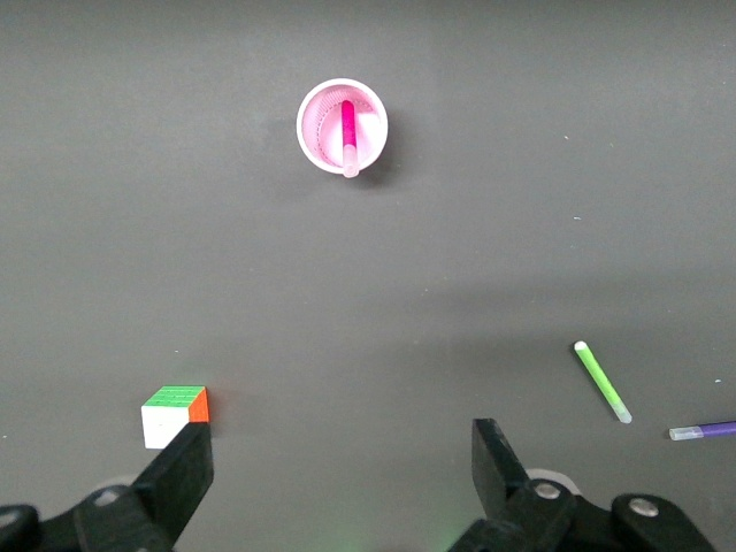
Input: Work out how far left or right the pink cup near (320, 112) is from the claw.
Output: Roughly 0.047 m left.
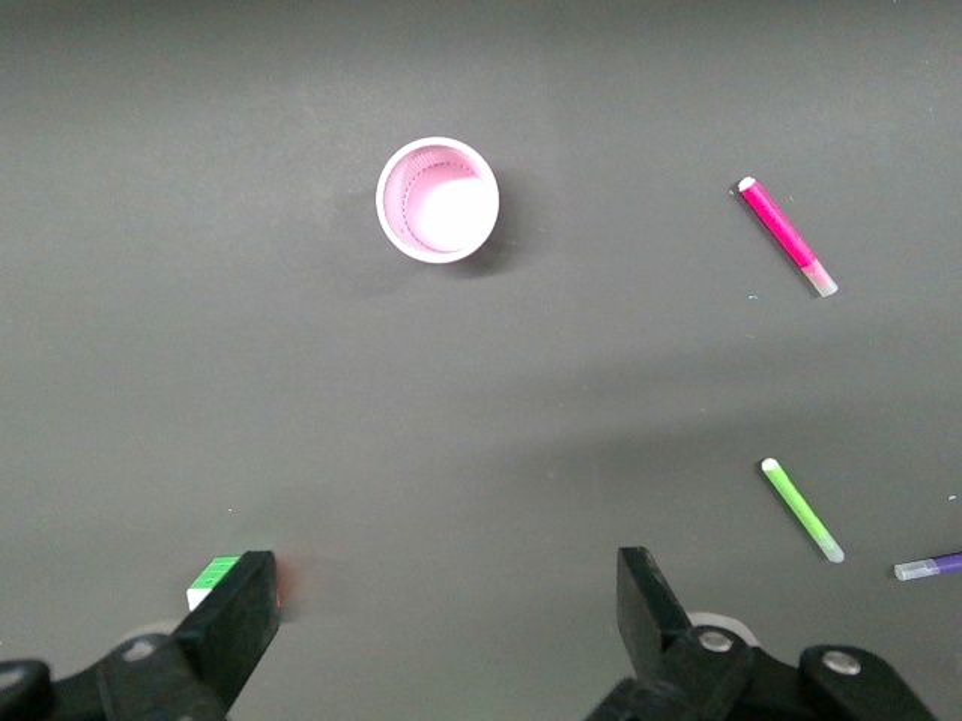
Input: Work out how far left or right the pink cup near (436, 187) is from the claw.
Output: Roughly 0.034 m left.
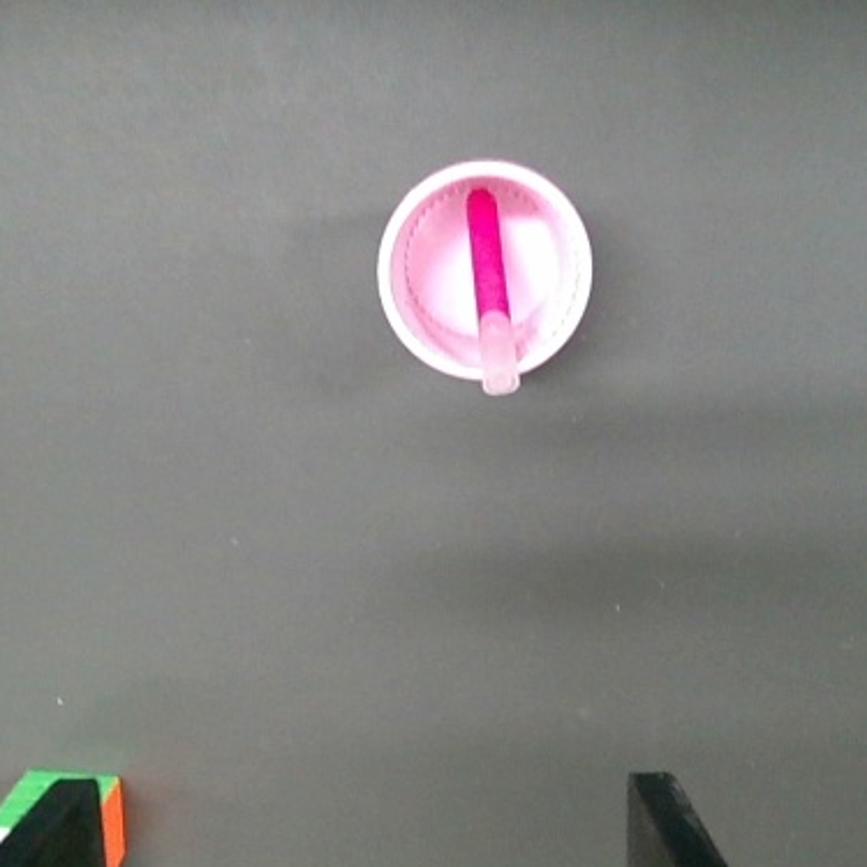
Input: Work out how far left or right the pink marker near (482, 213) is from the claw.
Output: Roughly 0.037 m right.
